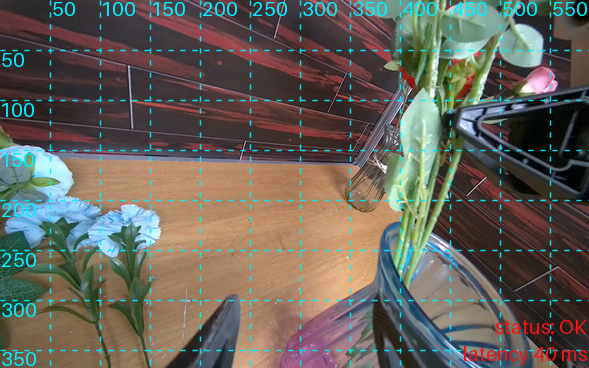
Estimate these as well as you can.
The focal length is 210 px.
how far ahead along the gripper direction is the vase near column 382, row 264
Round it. The vase near column 382, row 264: 4 centimetres.
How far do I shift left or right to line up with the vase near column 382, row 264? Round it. About 5 centimetres to the right.
